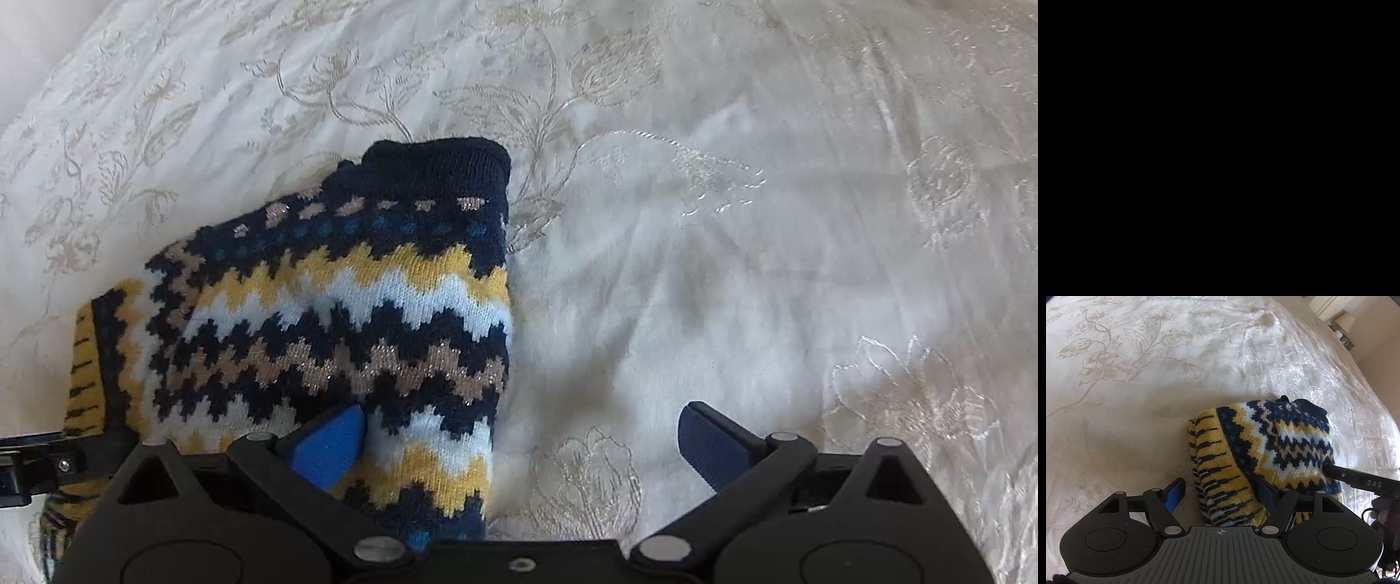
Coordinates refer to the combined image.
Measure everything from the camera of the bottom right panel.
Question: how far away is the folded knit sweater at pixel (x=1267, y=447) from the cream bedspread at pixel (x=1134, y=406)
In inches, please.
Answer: Roughly 5.8 inches.

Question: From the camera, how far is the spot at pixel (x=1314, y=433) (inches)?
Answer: Roughly 8.1 inches.

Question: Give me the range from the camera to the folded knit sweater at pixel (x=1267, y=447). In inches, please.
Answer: Roughly 6.7 inches.

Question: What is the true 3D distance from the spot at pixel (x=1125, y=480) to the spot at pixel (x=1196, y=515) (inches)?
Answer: Roughly 2.8 inches.

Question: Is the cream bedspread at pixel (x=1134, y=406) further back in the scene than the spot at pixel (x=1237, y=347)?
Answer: No.

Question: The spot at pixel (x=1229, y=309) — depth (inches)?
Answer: Roughly 13.3 inches.

